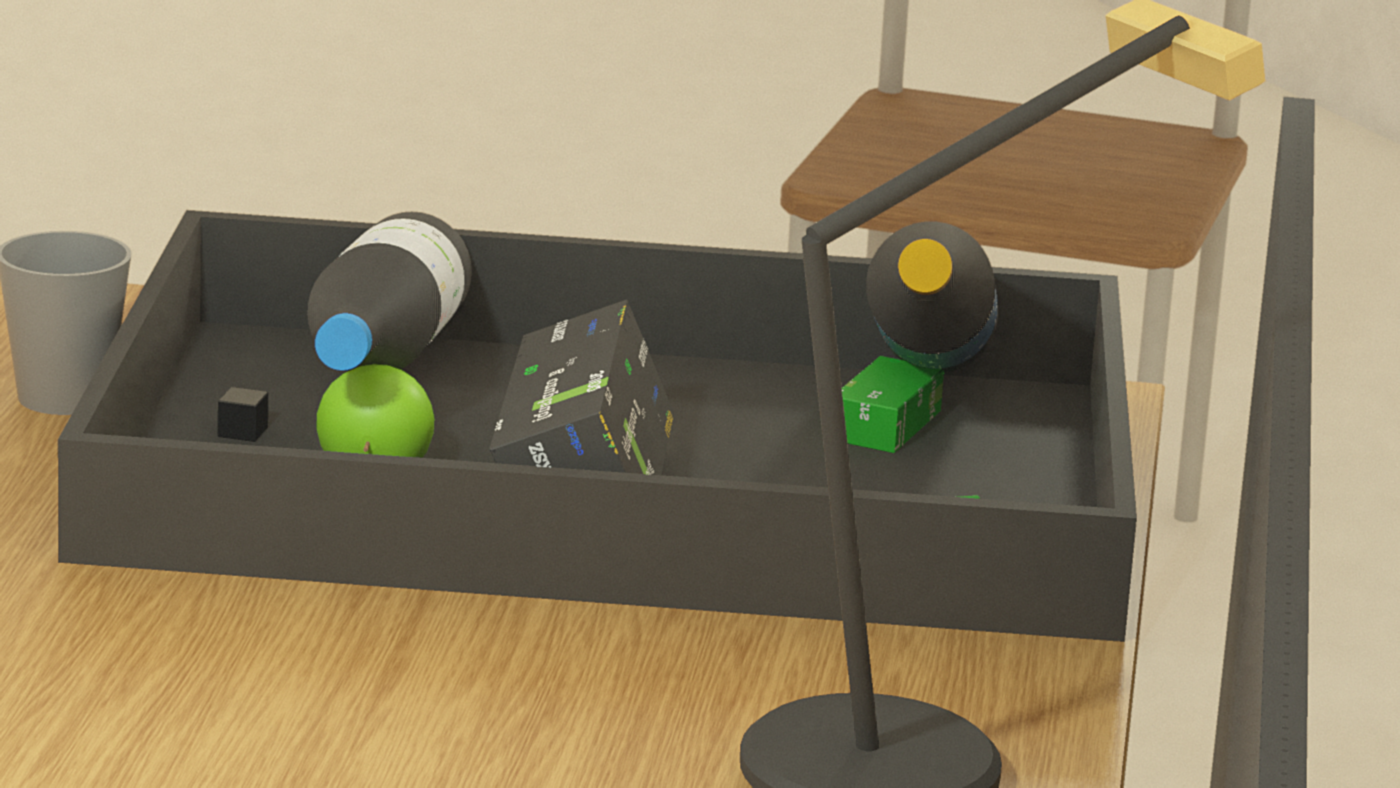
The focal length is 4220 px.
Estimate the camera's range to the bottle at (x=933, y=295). About 2.41 metres
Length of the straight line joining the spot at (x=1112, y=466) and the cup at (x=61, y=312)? About 0.64 metres
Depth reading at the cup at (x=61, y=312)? About 2.55 metres
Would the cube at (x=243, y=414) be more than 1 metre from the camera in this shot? Yes
